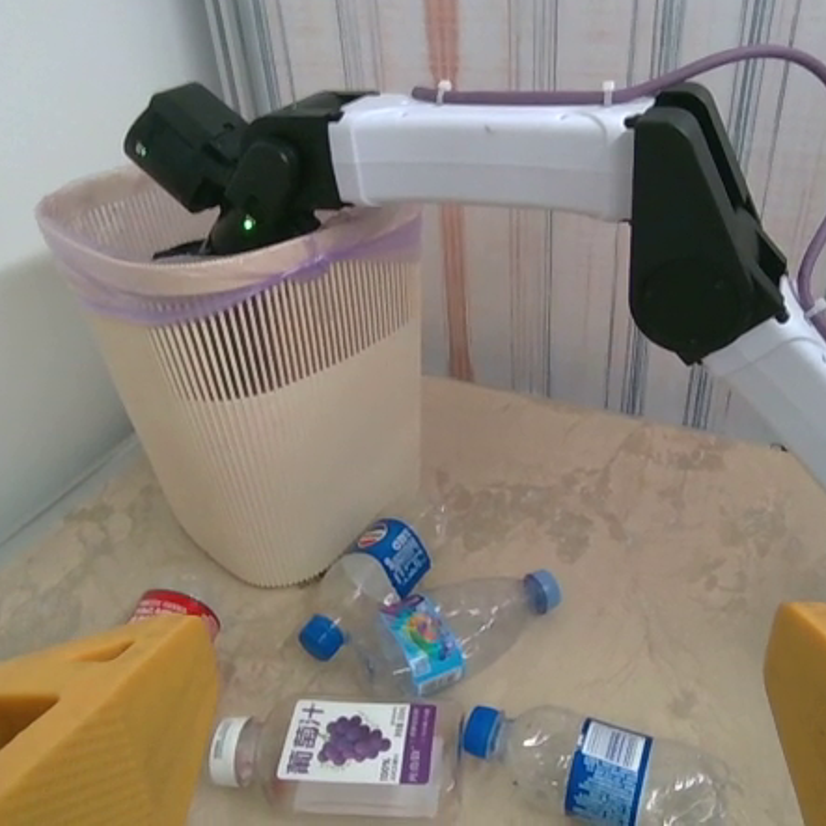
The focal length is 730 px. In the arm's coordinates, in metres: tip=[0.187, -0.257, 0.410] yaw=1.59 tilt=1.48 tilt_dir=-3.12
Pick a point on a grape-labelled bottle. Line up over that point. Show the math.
Grape-labelled bottle: pixel (338, 752)
Where the gripper would land: below the picture
Offset right in the picture ≈ -0.103 m
Offset up in the picture ≈ 0.197 m
Picture right, in the arm's axes = (cos(yaw), sin(yaw)) = (cos(1.59), sin(1.59)) = (-0.019, 1.000)
Picture up, in the arm's axes = (-sin(yaw), cos(yaw)) = (-1.000, -0.019)
Move = offset right * picture right + offset up * picture up = -0.103 * (-0.019, 1.000) + 0.197 * (-1.000, -0.019) = (-0.195, -0.107) m
Goal = tip + move = (0.187, -0.257) + (-0.195, -0.107) = (-0.008, -0.364) m
Length of the move = sqrt((-0.195)^2 + (-0.107)^2) = 0.222 m
Lined up before moving (within 0.02 m)? 0.222 >= 0.02, so no
